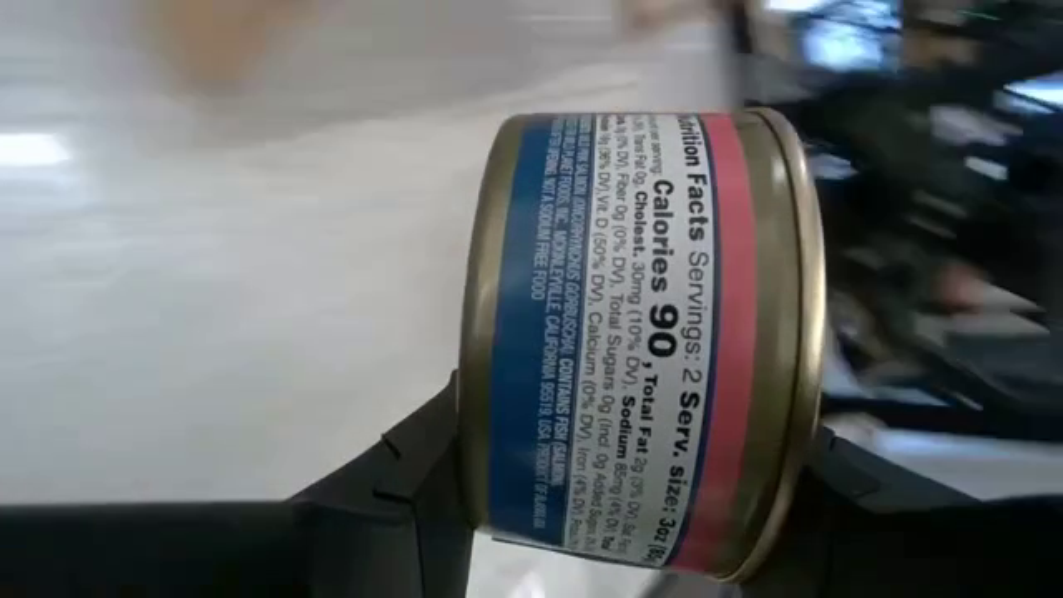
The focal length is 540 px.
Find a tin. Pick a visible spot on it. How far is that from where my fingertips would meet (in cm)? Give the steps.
Where the fingertips would meet: pixel (586, 398), depth ≈ 11.0 cm
Tin: pixel (643, 316), depth ≈ 6.8 cm
Forward = object depth − fingertip depth = 6.8 − 11.0 = -4.2 cm
Right of the fingertips ≈ 0.4 cm
Down from the fingertips ≈ -1.8 cm
Total distance = √(forward² + right² + down²) = √((-4.2)² + 0.4² + (-1.8)²) = 4.6 cm
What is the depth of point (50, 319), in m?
0.207
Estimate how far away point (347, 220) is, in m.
0.293
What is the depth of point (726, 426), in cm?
6.8
